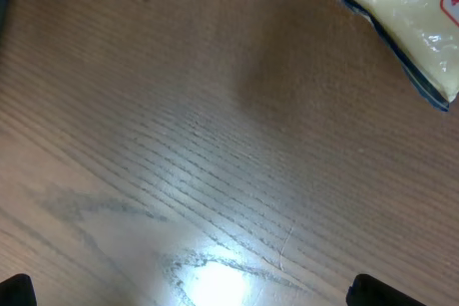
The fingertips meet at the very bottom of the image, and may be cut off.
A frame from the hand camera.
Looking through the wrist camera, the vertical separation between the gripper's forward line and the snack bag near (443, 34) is 6.8 cm up.
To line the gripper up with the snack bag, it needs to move 10.4 cm right.
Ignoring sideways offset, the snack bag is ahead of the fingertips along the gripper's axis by 7.2 cm.
